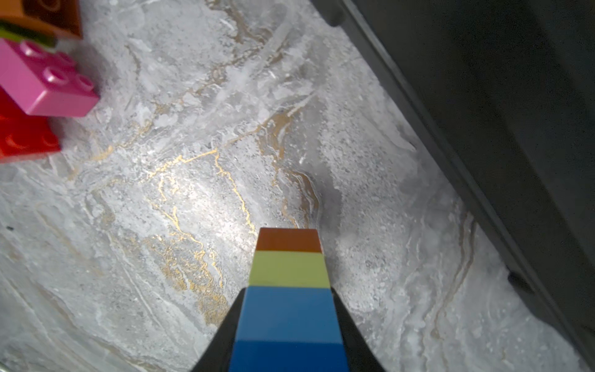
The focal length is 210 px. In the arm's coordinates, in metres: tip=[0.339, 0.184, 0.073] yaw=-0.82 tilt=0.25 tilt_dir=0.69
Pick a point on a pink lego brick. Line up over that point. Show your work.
Pink lego brick: at (42, 80)
Spot straight below the gripper: (288, 234)
Offset right in the picture: about -0.136 m
Offset up in the picture: about 0.096 m
Picture right, in the arm's axes = (cos(yaw), sin(yaw)) = (cos(-0.82), sin(-0.82)) = (0.682, -0.731)
Picture up, in the arm's axes = (-sin(yaw), cos(yaw)) = (0.731, 0.682)
Move = offset right * picture right + offset up * picture up = -0.136 * (0.682, -0.731) + 0.096 * (0.731, 0.682) = (-0.023, 0.165) m
New position = tip + move = (0.339, 0.184) + (-0.023, 0.165) = (0.316, 0.349) m
Distance to move = sqrt((-0.023)^2 + 0.165^2) = 0.167 m
Already lined up (within 0.02 m)? 0.167 >= 0.02, so no
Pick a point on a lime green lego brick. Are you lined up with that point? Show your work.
Lime green lego brick: at (48, 43)
Spot straight below the gripper: (288, 234)
Offset right in the picture: about -0.152 m
Offset up in the picture: about 0.121 m
Picture right, in the arm's axes = (cos(yaw), sin(yaw)) = (cos(-0.82), sin(-0.82)) = (0.682, -0.731)
Picture up, in the arm's axes = (-sin(yaw), cos(yaw)) = (0.731, 0.682)
Move = offset right * picture right + offset up * picture up = -0.152 * (0.682, -0.731) + 0.121 * (0.731, 0.682) = (-0.015, 0.194) m
New position = tip + move = (0.339, 0.184) + (-0.015, 0.194) = (0.324, 0.378) m
Distance to move = sqrt((-0.015)^2 + 0.194^2) = 0.195 m
Lined up (within 0.02 m)? 0.195 >= 0.02, so no
